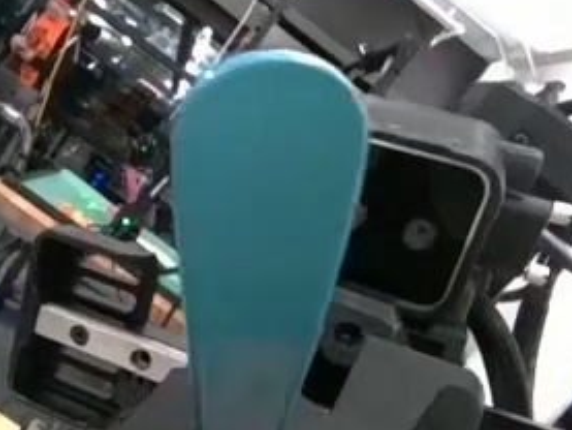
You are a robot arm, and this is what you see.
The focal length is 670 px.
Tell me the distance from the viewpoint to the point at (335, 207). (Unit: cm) 6.6
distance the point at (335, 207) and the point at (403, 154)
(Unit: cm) 11.6
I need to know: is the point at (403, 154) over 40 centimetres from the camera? no
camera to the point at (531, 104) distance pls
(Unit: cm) 23.6
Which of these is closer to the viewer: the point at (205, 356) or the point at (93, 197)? point at (205, 356)
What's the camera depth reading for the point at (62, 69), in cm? 431.2
